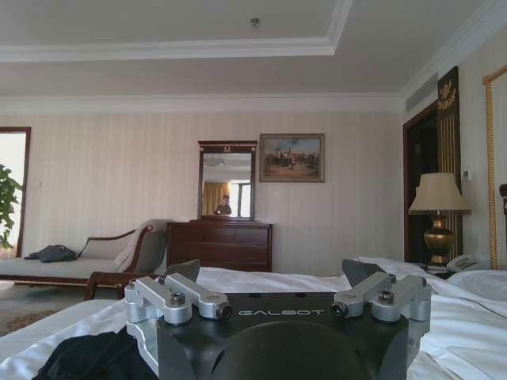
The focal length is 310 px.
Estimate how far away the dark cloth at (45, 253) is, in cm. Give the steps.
Actual size ≈ 51.0 cm
Endpoints: (27, 255), (74, 252)
Apparent size = sqrt((74 - 27)^2 + (255 - 252)^2) = 47 px
Depth = focal length * actual size / apparent size = 310 * 51.0 / 47 = 336.4 cm
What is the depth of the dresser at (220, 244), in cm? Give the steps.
Actual size ≈ 112.0 cm
Endpoints: (167, 242), (271, 247)
Apparent size = sqrt((271 - 167)^2 + (247 - 242)^2) = 104 px
Depth = focal length * actual size / apparent size = 310 * 112.0 / 104 = 333.8 cm
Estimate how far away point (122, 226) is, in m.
3.886
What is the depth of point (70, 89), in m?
3.751
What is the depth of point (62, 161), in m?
3.997
